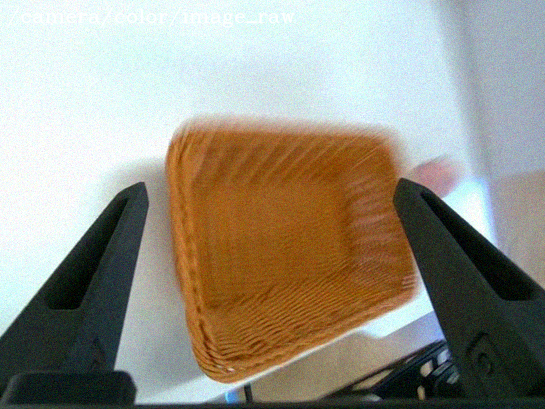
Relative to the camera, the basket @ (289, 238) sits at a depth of 0.423 m.
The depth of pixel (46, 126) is 0.288 m.
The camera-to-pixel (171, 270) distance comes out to 0.340 m.
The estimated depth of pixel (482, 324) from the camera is 0.084 m.
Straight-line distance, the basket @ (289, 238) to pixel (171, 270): 0.143 m.
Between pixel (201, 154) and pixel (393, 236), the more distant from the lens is pixel (393, 236).
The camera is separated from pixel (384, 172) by 0.432 m.
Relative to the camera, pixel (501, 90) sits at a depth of 0.710 m.
